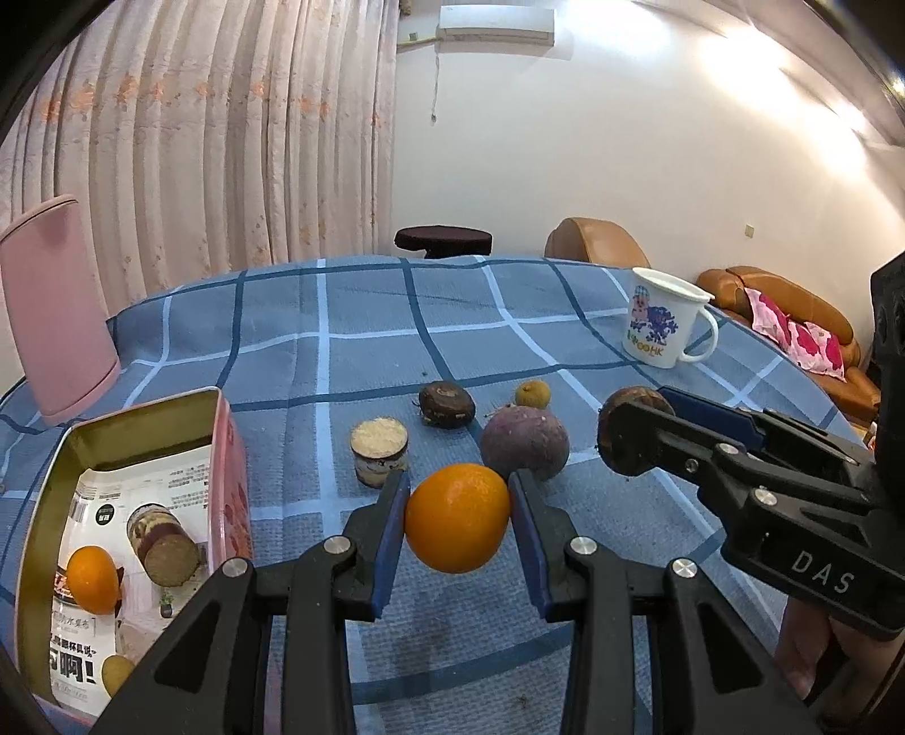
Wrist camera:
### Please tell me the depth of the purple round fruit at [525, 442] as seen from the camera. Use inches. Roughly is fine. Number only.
7

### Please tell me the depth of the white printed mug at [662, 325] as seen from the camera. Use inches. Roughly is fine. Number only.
13

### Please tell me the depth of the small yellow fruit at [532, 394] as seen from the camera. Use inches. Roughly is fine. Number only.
10

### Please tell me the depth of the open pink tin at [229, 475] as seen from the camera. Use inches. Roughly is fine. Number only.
6

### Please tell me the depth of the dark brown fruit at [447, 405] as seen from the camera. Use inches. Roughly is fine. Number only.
9

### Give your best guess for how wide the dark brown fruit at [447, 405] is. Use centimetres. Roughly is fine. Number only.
4

